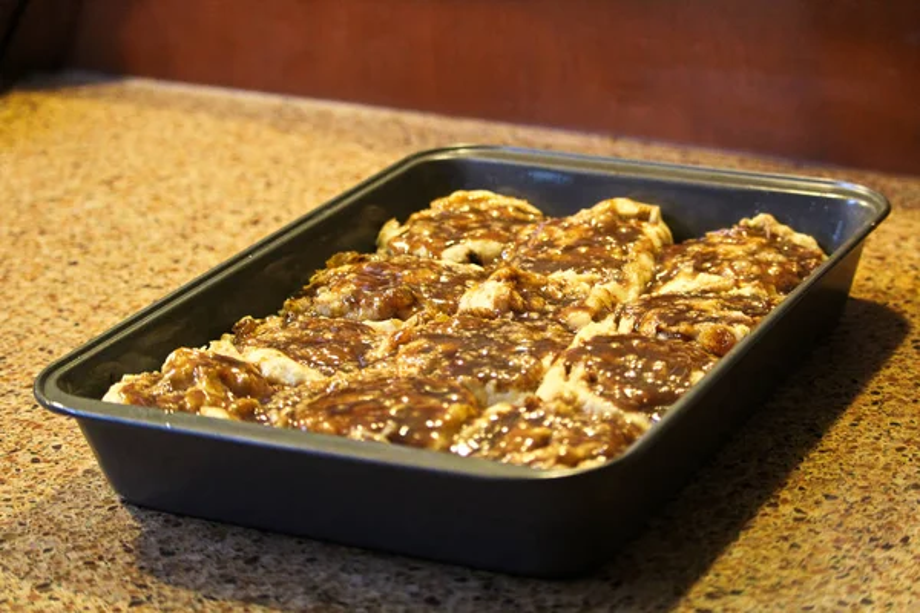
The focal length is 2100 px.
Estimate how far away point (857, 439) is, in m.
1.004
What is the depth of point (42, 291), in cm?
125.5
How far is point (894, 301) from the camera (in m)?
1.183
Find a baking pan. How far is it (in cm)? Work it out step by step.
Pixel: (434, 478)
Edge pixels: (97, 454), (851, 276)
Apparent span = √((851 - 97)² + (454 - 276)²) = 775 px
Real span ≈ 34.0 cm
Distance = focal length · real span / apparent span = 2100 · 34.0 / 775 = 92.1 cm
